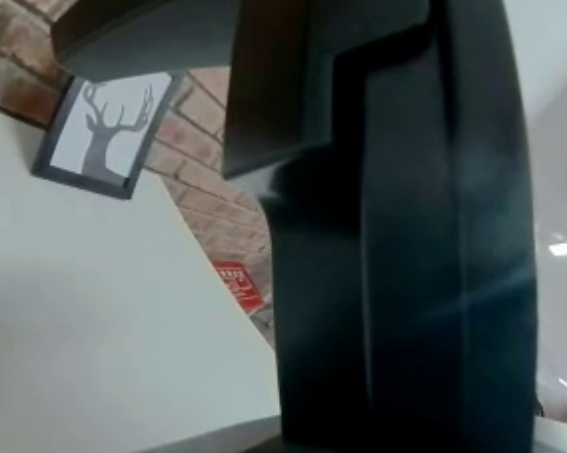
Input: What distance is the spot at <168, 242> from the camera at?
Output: 50.8 cm
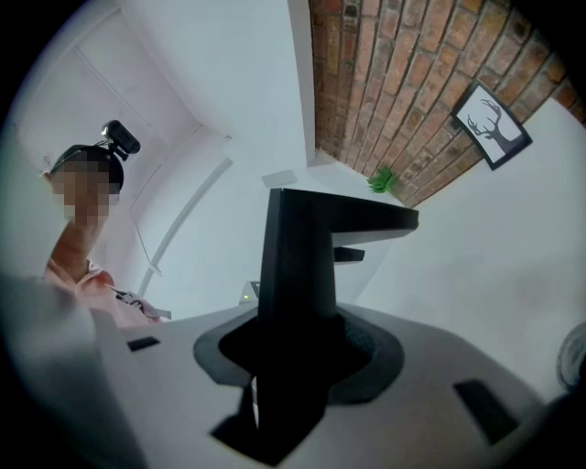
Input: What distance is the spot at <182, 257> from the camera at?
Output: 95.8 cm
